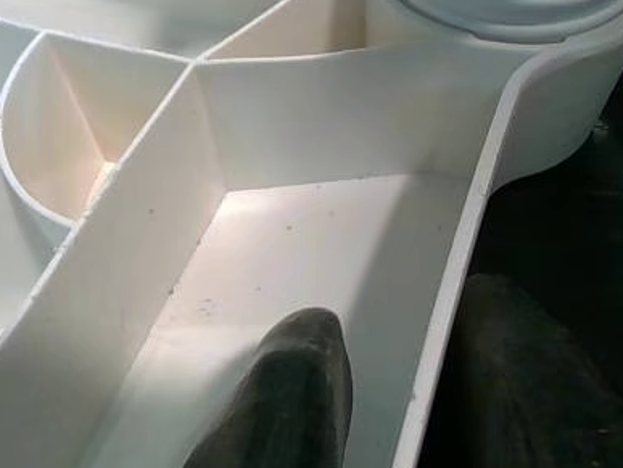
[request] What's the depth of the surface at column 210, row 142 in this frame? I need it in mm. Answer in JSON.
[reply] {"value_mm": 132}
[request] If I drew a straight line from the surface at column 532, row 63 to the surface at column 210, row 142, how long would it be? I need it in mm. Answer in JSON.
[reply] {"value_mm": 63}
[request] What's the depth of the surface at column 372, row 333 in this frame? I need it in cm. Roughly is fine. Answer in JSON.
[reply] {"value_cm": 12}
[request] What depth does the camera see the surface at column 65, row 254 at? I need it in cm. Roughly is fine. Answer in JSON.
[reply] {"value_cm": 10}
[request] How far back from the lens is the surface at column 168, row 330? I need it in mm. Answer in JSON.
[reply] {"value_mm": 125}
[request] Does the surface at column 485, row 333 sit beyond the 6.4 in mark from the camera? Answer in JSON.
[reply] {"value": false}
